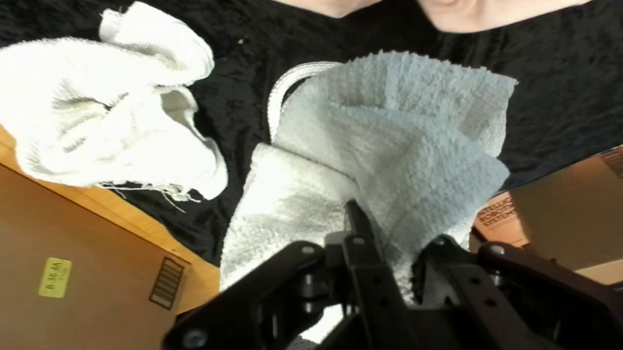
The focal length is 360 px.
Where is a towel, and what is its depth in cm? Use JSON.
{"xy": [413, 141], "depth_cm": 14.6}
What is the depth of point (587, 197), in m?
0.792
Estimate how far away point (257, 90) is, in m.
0.377
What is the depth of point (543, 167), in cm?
43.7
